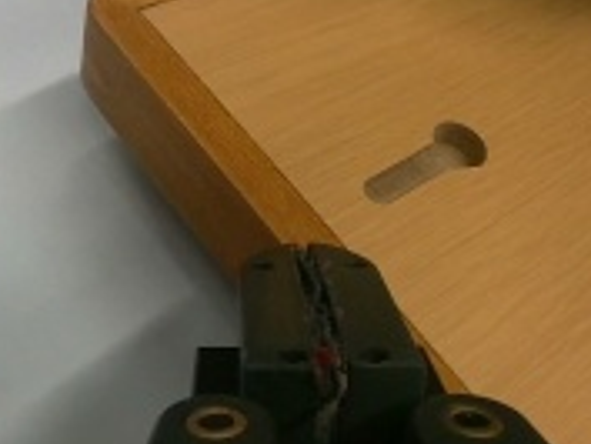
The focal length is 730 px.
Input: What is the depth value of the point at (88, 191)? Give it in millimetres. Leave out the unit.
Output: 140
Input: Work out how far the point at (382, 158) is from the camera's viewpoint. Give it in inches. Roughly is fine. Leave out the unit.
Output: 5
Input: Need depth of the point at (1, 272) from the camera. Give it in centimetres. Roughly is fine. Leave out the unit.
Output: 13
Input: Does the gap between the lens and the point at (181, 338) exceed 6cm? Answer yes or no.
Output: yes
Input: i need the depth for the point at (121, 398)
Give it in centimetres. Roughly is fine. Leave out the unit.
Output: 12
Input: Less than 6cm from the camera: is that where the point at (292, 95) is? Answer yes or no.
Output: no
